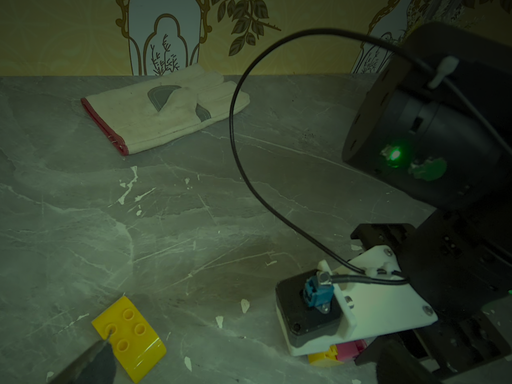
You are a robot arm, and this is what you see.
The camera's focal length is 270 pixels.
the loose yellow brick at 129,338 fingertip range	16.6 cm
